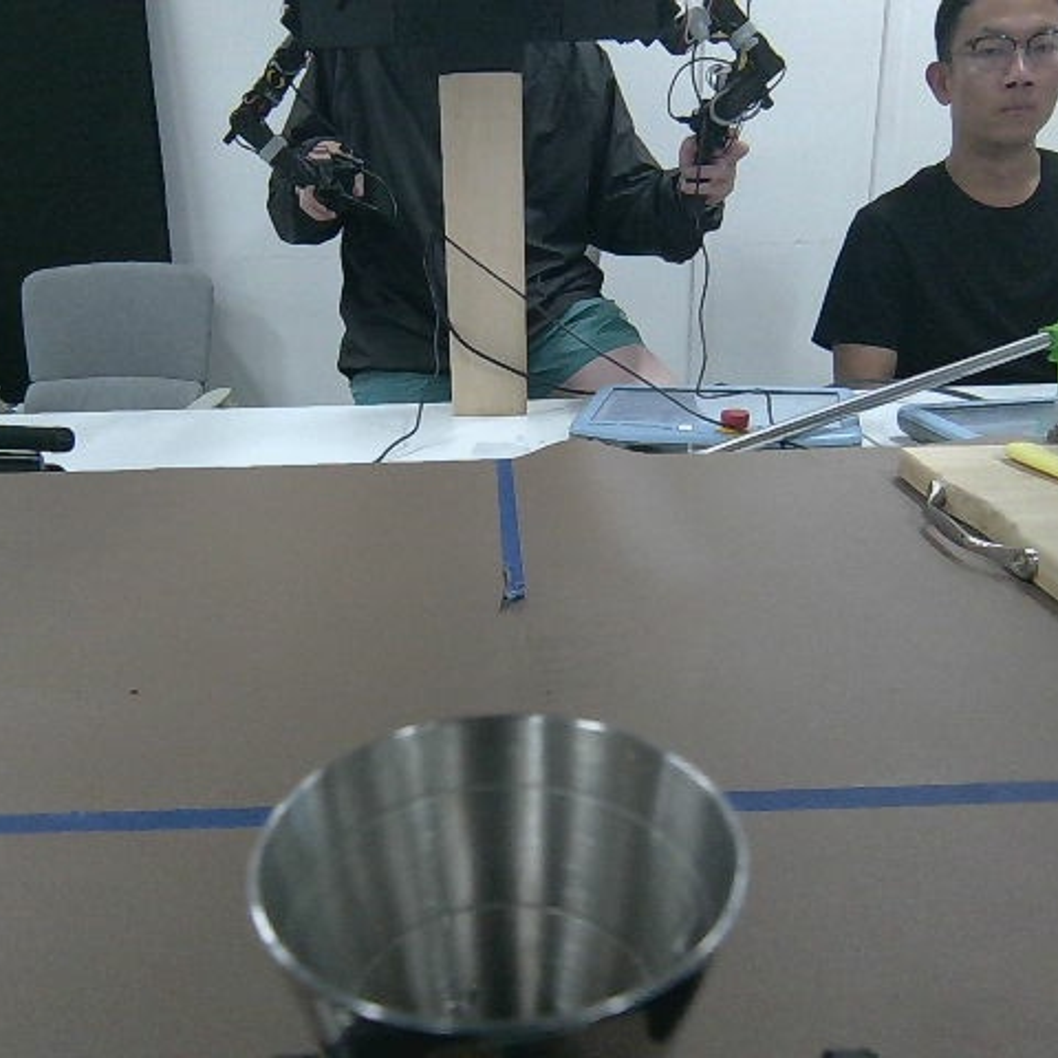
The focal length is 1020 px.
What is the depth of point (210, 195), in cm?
237.5
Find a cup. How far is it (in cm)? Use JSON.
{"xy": [510, 887], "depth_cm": 12.4}
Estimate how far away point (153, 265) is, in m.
2.21
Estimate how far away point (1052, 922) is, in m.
0.25
